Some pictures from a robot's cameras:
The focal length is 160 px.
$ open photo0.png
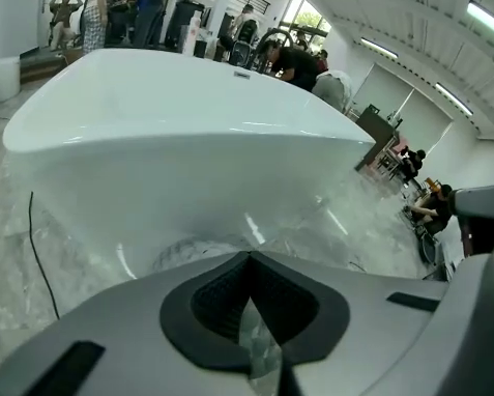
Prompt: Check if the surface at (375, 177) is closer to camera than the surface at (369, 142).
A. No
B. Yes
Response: A.

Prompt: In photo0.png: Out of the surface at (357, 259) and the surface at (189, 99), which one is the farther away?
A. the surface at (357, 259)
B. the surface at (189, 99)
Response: A.

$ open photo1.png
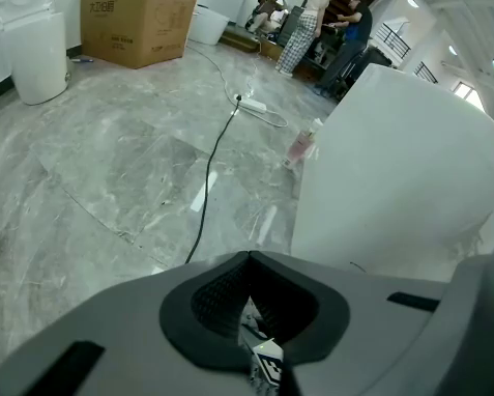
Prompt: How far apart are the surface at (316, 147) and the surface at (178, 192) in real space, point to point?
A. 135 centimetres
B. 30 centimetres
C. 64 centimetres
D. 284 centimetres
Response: C.

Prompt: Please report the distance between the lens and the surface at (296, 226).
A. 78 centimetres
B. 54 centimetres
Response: B.

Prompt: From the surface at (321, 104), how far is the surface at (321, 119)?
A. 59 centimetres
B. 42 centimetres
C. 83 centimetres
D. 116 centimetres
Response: A.

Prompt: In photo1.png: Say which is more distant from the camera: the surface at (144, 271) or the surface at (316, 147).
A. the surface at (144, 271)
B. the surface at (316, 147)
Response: B.

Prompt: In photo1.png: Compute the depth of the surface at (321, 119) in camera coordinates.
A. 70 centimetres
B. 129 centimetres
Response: B.

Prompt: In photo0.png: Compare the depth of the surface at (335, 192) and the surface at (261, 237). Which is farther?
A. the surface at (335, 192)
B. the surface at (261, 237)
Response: A.

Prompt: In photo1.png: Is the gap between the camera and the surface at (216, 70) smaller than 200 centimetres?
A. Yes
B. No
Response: A.

